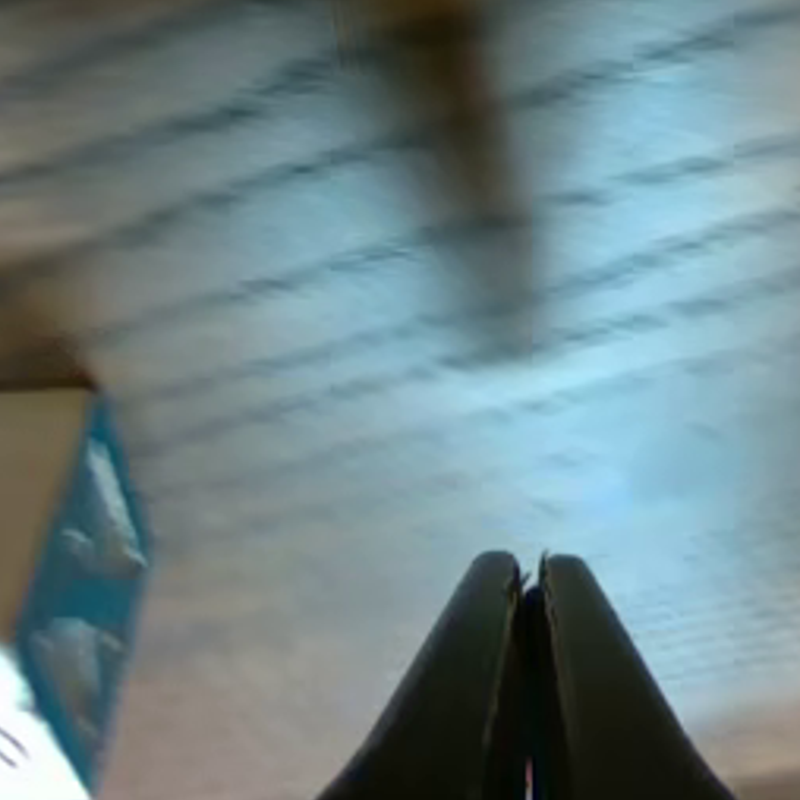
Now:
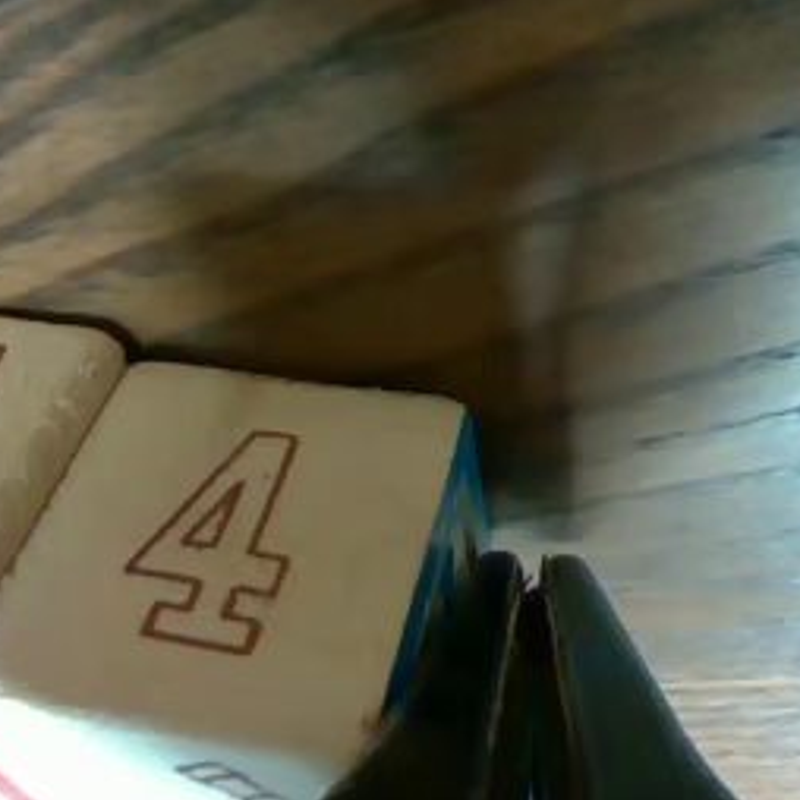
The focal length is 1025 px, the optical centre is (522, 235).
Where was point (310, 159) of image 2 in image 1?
out of view
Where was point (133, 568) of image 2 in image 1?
moved
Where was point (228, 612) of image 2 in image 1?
moved
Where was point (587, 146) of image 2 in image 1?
out of view
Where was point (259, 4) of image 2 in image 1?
out of view
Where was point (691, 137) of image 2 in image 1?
out of view
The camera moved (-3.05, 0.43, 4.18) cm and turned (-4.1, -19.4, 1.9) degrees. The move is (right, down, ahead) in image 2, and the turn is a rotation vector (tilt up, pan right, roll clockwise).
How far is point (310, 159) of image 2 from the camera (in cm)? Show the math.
In image 1: out of view, so can't triangulate
Estimated depth ≈ 7.2 cm
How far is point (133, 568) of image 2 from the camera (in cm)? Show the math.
In image 1: it moved, so can't triangulate
Estimated depth ≈ 7.6 cm
